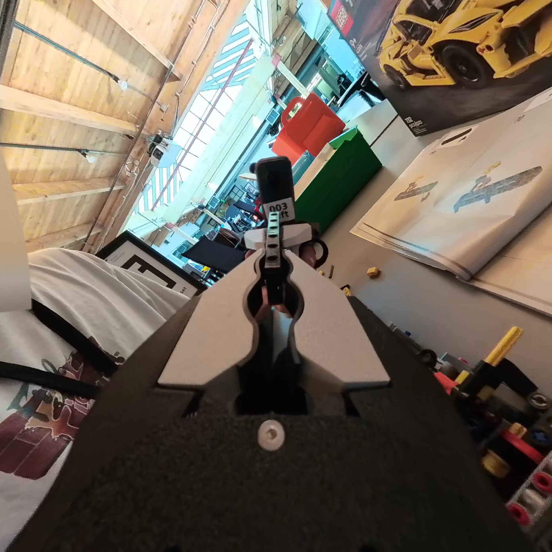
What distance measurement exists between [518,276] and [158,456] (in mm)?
227

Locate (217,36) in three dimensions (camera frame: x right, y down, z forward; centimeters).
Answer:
(-104.3, -424.5, 410.7)

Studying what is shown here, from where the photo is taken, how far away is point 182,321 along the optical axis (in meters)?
0.084

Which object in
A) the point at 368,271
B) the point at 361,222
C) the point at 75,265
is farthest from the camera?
the point at 361,222

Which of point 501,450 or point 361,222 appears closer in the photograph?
point 501,450

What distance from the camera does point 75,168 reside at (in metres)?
3.973

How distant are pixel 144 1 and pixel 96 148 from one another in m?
2.222

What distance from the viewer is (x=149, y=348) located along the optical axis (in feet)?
0.242

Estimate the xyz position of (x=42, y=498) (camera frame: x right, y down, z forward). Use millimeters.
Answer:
(-175, 166, 173)

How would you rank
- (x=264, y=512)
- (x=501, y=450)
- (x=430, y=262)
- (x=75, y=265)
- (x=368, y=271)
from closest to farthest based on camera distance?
(x=264, y=512), (x=501, y=450), (x=430, y=262), (x=368, y=271), (x=75, y=265)

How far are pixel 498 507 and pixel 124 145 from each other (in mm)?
6142

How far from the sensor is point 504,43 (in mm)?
234

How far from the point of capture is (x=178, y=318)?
8.5 centimetres

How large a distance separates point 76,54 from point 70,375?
432.3 centimetres

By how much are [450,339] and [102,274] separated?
439 mm

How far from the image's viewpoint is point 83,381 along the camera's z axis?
23.9cm

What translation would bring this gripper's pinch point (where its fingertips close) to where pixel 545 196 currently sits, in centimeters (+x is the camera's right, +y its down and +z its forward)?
(19.7, -4.3, 1.7)

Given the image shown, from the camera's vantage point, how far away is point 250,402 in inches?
11.40

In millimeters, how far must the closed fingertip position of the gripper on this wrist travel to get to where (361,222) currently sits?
318

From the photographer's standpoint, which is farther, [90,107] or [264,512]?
[90,107]

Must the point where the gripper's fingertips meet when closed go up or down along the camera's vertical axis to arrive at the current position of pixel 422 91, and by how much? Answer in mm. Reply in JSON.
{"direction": "up", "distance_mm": 268}

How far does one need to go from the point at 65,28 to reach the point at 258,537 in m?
4.314

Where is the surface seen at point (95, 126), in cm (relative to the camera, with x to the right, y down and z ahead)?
(-260.5, -215.7, 333.9)

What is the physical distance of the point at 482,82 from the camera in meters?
0.280

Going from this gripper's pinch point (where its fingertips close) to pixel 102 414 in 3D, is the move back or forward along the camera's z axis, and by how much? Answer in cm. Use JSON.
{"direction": "back", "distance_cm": 9.5}

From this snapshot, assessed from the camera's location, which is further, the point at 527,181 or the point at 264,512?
the point at 527,181

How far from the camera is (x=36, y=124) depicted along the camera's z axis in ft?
9.485
